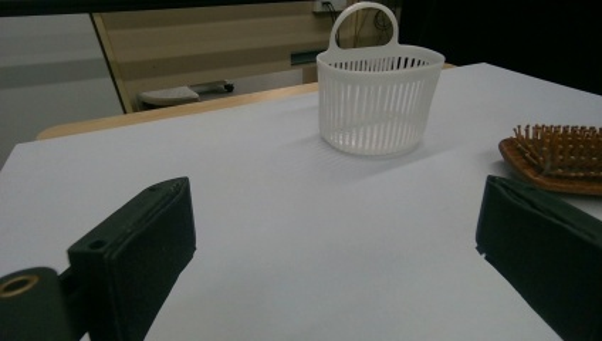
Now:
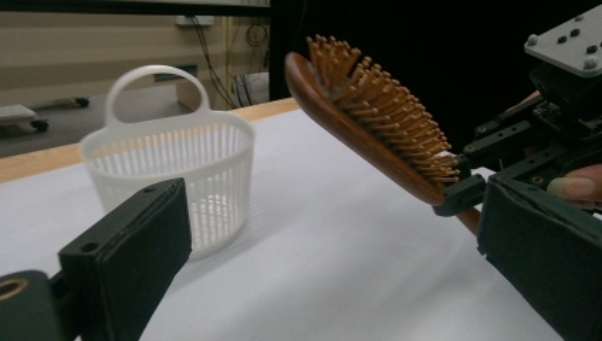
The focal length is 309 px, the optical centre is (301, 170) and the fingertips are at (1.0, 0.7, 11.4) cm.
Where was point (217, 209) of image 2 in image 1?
[399, 127]
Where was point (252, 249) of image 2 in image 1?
[428, 159]
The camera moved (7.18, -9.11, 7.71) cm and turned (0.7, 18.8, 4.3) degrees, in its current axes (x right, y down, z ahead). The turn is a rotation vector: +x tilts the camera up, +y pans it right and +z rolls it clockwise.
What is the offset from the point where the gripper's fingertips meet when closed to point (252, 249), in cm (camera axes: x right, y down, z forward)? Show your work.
Same point in image 1: (428, 159)
Lens distortion: small
Without the rotation = (428, 159) rotated by (-0.7, -18.8, -4.3) degrees = (319, 158)
Parallax in y = 158 - 249 = -91 px
Pixels from centre = 158 - 170 = -12 px
Depth = (focal length × move down - pixels from centre × move ahead) / parallax = (309 × (-9.11) - (-12) × 7.71) / (-91) = (-2814.99 - (-92.52)) / (-91) = -2722.47 / (-91) = 29.9 cm
Right of the camera = (x - centre x) × depth / focal length = (252 - 301) × 29.9 / 309 = -4.7 cm
Down from the camera = (y - centre y) × depth / focal length = (249 - 170) × 29.9 / 309 = 7.6 cm
Offset = (right, down, depth) - fingertips = (-4.7, 7.6, 29.9) - (1.0, 0.7, 11.4) = (-5.7, 6.9, 18.5) cm
Would the fingertips close on that exact spot? no
